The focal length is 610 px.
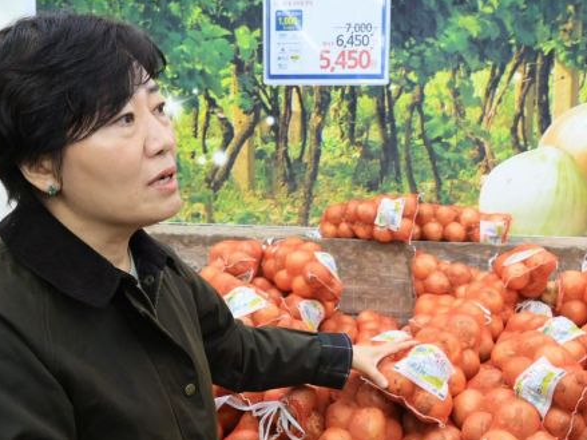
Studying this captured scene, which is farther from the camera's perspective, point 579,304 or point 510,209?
point 510,209

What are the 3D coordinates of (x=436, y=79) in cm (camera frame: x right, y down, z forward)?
(84, -82, 353)

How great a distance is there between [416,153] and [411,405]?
7.66 feet

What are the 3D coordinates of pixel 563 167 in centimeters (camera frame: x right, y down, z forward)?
(154, -30, 336)

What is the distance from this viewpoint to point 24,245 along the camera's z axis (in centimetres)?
113

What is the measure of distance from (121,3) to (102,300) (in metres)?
3.37

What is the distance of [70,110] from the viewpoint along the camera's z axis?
1087mm

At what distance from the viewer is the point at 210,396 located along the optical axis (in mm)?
1331

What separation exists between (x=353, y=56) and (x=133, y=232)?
2126 mm

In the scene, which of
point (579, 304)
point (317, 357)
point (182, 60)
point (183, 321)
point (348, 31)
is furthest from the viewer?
point (182, 60)

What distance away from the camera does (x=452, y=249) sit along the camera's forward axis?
2716 millimetres

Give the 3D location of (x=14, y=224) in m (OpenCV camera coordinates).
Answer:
(-0.49, 0.01, 1.15)

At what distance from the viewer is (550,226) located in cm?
342

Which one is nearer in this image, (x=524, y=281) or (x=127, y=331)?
(x=127, y=331)

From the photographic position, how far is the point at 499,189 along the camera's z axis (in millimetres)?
3489

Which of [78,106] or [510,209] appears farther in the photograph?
[510,209]

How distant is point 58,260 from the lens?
112 cm

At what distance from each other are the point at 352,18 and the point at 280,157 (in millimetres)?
1097

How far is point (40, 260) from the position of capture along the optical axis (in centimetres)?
111

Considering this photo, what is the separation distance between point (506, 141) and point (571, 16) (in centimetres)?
76

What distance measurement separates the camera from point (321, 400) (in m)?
1.67

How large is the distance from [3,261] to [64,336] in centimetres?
18

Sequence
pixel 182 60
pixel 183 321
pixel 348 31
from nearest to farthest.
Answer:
pixel 183 321
pixel 348 31
pixel 182 60
